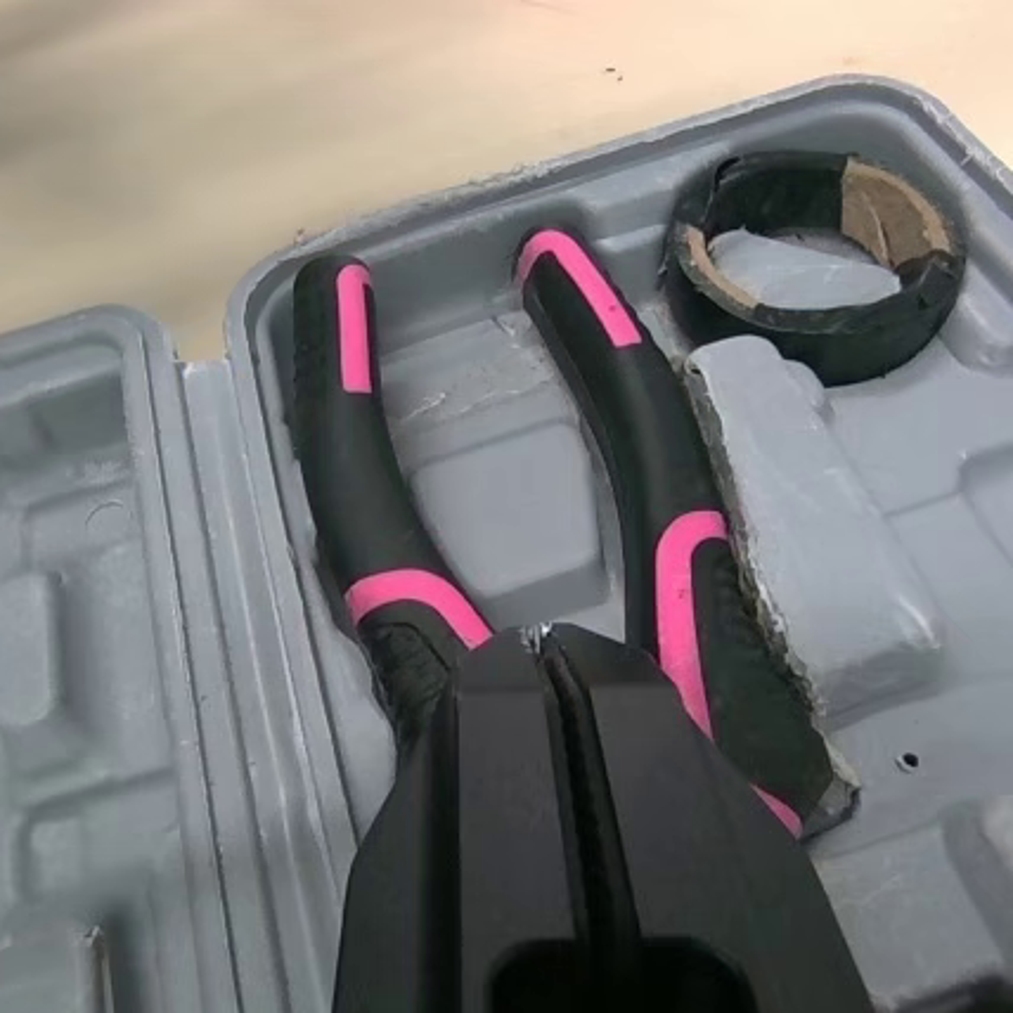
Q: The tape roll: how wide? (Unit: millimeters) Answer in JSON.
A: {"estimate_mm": 44}
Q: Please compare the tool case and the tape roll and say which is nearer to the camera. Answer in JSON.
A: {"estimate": "tool case"}
